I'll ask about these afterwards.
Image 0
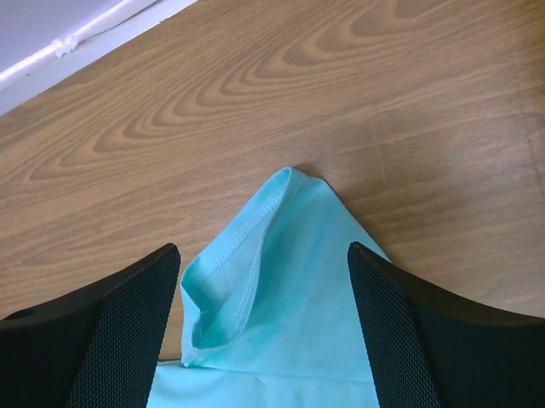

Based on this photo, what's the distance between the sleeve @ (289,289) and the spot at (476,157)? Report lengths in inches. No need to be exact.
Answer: Just about 5 in.
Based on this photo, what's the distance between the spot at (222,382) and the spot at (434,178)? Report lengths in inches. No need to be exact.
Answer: Best guess: 8 in.
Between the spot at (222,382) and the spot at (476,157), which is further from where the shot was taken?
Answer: My answer is the spot at (222,382).
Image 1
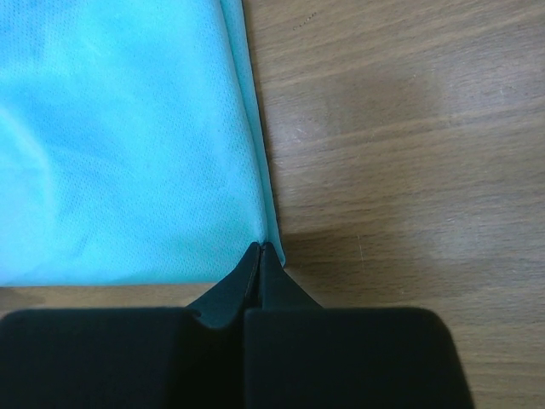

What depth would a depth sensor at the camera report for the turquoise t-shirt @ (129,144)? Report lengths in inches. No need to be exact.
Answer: Estimated at 6 in.
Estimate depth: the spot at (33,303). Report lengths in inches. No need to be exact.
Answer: 9 in or so.
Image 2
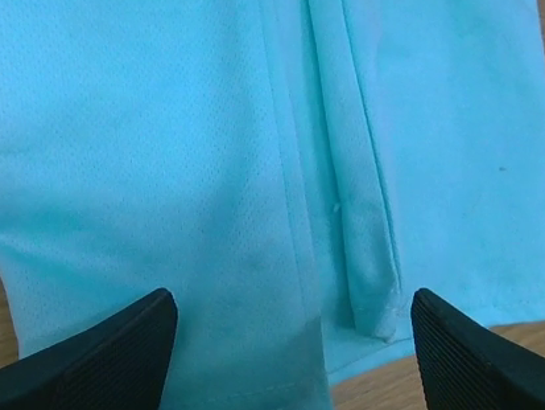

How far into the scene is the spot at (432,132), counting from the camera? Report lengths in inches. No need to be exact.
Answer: Maybe 8 in.
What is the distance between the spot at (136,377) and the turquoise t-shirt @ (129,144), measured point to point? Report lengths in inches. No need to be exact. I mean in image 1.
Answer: Close to 6 in.
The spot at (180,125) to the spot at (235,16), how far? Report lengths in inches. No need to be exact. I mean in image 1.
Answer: approx 2 in
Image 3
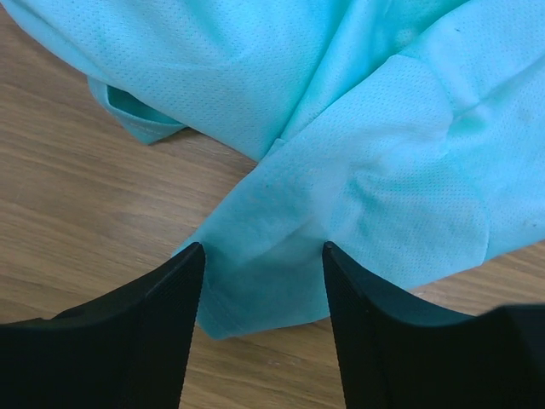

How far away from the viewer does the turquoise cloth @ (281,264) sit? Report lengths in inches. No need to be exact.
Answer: I'd say 6 in.
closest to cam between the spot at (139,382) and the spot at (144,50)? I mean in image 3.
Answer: That's the spot at (139,382).
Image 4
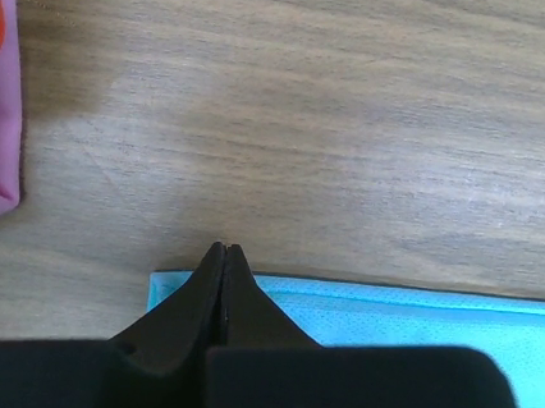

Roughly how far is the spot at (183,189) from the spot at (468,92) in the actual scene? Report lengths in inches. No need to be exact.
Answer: Around 4 in, point to point.
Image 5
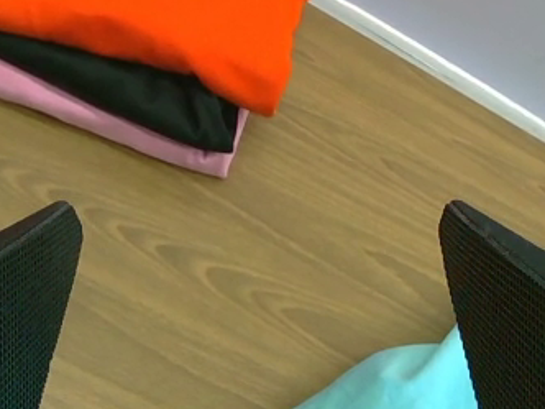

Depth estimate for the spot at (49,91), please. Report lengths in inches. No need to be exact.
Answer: Close to 16 in.
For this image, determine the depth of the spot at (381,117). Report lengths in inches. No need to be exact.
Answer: It's roughly 22 in from the lens.
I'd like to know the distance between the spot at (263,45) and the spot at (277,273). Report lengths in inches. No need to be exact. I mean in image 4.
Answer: roughly 3 in
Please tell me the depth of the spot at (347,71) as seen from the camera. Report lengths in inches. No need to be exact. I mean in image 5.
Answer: It's 23 in away.
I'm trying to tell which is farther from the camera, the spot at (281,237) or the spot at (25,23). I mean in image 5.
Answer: It would be the spot at (281,237).
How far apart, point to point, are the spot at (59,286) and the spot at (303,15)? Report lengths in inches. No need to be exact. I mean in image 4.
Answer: 4 in or so.
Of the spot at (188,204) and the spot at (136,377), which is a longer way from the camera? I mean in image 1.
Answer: Looks like the spot at (188,204).
